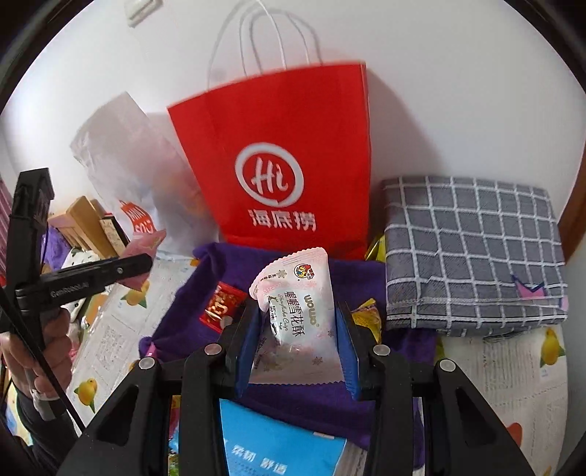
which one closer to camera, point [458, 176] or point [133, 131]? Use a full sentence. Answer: Looking at point [458, 176] and point [133, 131], what sits nearer the lens is point [133, 131].
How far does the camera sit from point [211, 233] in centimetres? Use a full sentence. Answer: The camera is separated from point [211, 233] by 37.3 centimeters.
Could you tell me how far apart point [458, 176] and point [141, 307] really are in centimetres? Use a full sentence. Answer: The vector from point [458, 176] to point [141, 307] has a length of 58.9 centimeters.
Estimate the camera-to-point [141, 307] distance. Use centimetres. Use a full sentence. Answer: The z-distance from the camera to point [141, 307] is 33.4 centimeters.
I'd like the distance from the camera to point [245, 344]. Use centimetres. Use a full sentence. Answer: The z-distance from the camera to point [245, 344] is 8.2 centimeters.
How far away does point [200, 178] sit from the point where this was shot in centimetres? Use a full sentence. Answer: Relative to the camera, point [200, 178] sits at a depth of 27.5 centimeters.
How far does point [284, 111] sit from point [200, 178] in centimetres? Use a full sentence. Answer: Taking depth into account, point [200, 178] and point [284, 111] are 15.3 centimeters apart.
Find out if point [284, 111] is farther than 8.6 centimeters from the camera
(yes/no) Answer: yes
